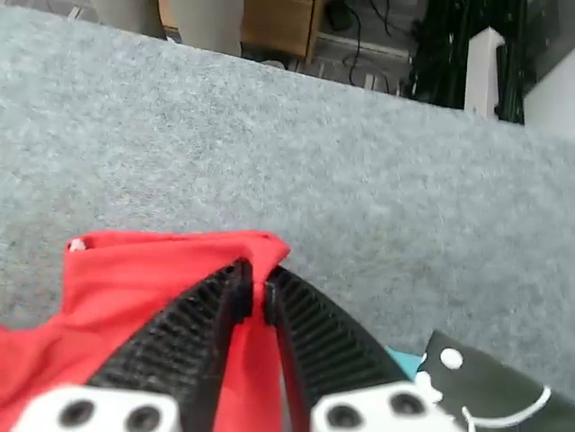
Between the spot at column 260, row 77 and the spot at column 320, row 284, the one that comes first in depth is the spot at column 320, row 284.
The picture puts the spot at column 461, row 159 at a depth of 33 cm.
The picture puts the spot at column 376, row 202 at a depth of 32 cm.
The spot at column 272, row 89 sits 35 cm from the camera.
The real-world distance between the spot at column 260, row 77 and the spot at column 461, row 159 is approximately 18 cm.
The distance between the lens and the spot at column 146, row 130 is 33 cm.
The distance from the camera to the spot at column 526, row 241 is 31 cm.
